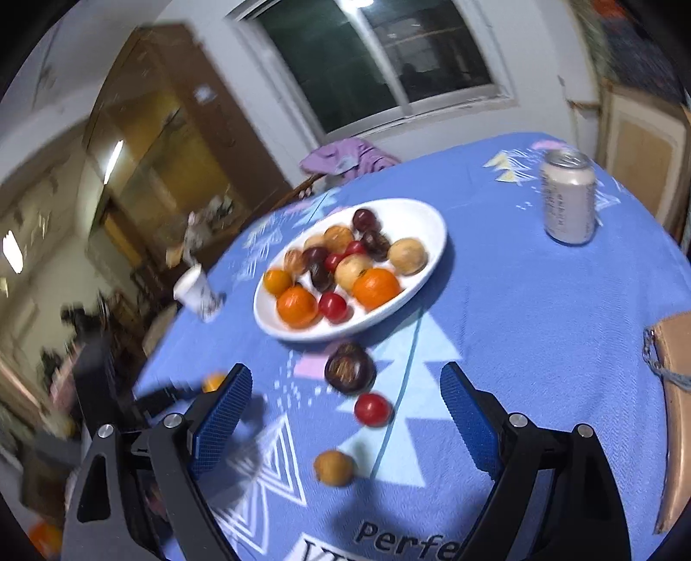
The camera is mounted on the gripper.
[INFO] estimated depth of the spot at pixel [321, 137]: 139.7cm
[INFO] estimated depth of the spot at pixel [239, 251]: 64.2cm
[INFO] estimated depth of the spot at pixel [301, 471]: 18.2cm
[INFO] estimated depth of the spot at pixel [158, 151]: 107.2cm
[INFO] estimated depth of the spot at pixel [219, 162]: 105.8cm
